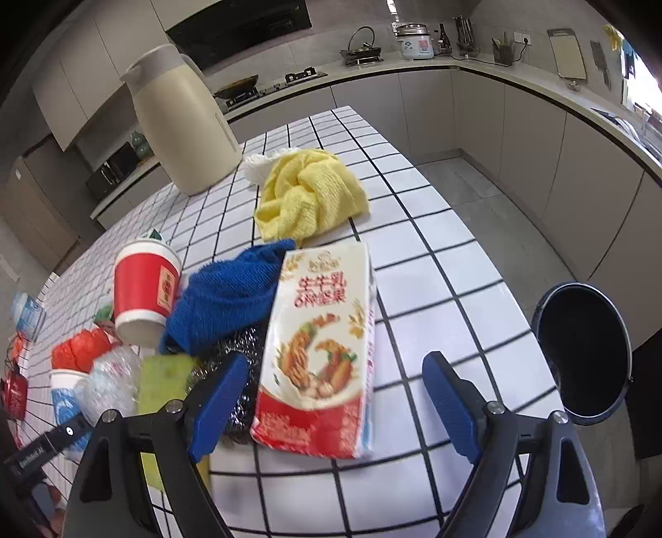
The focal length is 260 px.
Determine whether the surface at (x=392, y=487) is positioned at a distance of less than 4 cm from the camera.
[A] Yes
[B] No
B
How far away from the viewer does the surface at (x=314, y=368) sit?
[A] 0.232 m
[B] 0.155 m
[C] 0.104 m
C
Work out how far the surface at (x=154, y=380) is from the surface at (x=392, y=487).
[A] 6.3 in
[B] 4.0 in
A
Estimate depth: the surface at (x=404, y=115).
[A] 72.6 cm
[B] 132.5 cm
B
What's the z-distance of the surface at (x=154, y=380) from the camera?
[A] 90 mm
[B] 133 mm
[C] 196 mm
B
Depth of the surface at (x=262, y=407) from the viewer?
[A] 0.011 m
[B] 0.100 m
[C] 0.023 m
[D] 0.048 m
B
